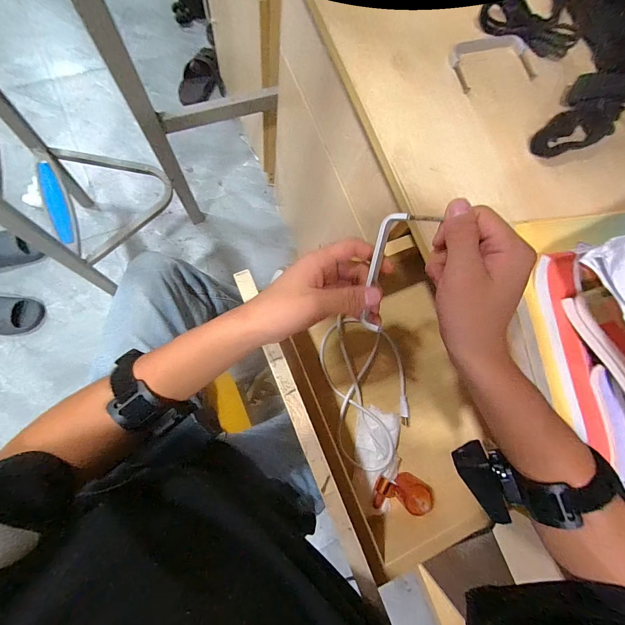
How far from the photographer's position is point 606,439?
0.28m

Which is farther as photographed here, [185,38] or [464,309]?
[185,38]

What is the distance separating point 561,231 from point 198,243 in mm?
961

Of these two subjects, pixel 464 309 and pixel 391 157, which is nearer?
pixel 464 309

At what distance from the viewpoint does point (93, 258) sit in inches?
29.43

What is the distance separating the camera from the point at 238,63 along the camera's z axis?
2.640ft

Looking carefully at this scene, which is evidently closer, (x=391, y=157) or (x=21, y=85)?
(x=391, y=157)

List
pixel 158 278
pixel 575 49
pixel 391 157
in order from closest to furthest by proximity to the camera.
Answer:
1. pixel 391 157
2. pixel 575 49
3. pixel 158 278

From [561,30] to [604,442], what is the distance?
46.2 cm

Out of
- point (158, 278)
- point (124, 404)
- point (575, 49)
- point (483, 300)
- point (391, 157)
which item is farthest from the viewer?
point (158, 278)

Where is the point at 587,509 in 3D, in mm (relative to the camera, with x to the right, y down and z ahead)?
(204, 146, 226)

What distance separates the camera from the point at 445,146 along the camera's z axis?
13.45 inches

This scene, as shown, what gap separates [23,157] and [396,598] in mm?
1731

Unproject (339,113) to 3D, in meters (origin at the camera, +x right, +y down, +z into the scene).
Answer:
(0.038, -0.275, 0.422)

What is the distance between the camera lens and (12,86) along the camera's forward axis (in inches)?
39.94

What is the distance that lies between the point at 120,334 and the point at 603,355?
2.026 ft

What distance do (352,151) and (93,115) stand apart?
110.8 centimetres

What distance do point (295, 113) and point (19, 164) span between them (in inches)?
35.40

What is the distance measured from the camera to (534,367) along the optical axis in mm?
299

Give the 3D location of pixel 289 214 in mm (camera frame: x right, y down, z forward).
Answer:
(-66, -282, 880)

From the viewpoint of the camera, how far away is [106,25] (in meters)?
0.44

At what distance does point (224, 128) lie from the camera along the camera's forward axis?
1.10 m

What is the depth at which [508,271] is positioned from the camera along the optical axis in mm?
210
